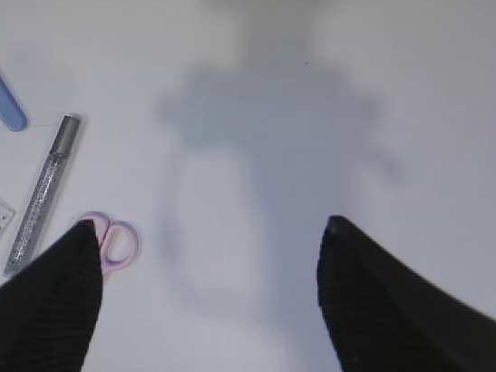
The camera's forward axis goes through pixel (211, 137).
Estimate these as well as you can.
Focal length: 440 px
Camera-frame coordinates of the pink scissors (x right, y down, z forward), in centimetres?
(-8.1, 7.1, 34.6)

What are the components, in centimetres, of the vector that starts at the fingertips and ends at the silver glitter glue tube? Use camera axes x right, y down, z forward.
(-12.2, 0.0, 22.6)

